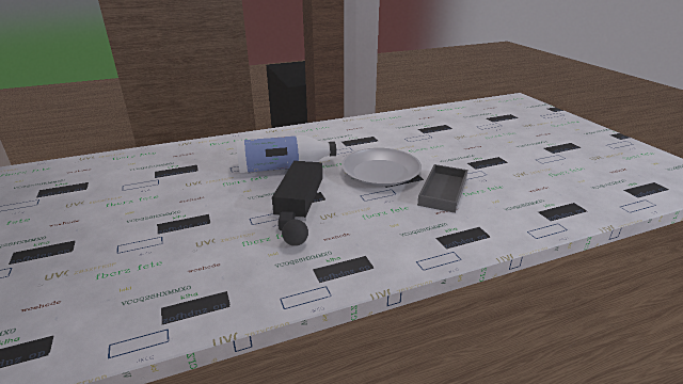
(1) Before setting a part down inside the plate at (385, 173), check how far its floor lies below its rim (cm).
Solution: 1.6cm
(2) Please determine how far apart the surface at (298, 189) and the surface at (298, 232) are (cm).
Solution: 11.9cm
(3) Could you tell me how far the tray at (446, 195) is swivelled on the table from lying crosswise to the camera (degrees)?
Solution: 68°
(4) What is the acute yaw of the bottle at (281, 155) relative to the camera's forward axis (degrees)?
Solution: 79°
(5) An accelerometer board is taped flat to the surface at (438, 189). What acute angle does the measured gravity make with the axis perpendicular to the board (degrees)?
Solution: 0°
